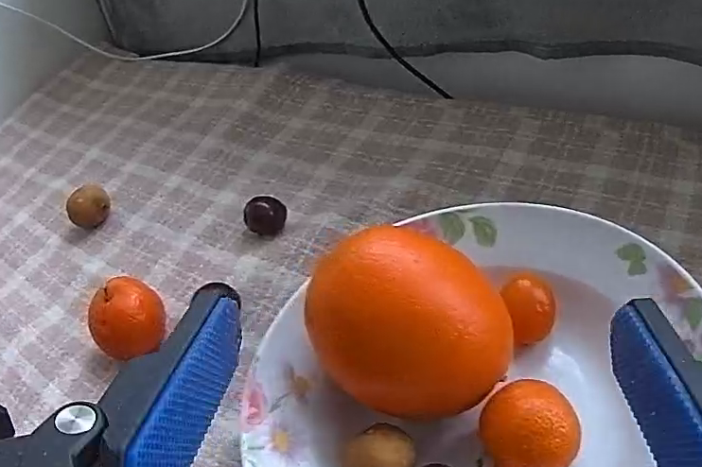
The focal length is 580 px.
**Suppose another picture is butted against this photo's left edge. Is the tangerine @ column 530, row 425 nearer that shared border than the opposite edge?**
no

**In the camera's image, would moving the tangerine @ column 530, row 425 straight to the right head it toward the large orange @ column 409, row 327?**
no

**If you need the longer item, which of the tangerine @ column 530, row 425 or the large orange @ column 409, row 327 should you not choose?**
the tangerine

